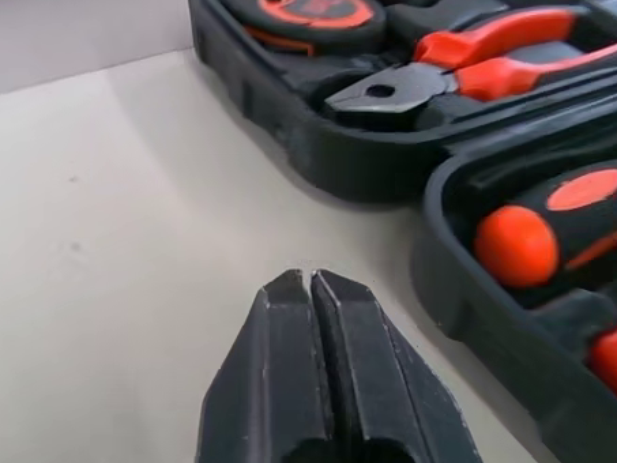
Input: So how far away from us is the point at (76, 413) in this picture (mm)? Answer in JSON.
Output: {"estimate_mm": 110}
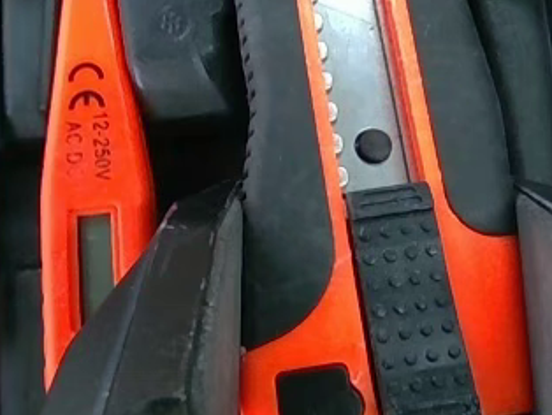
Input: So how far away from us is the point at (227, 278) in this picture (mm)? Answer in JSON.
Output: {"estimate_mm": 90}
